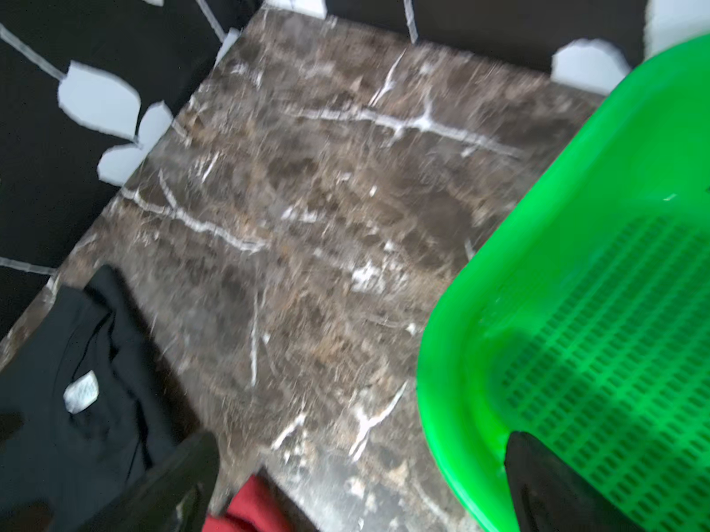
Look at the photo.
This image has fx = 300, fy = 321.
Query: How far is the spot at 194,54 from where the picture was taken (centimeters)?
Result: It's roughly 45.3 cm from the lens.
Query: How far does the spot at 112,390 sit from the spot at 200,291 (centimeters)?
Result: 13.0 cm
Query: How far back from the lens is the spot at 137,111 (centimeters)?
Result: Looks like 43.9 cm.
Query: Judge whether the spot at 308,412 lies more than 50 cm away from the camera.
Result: no
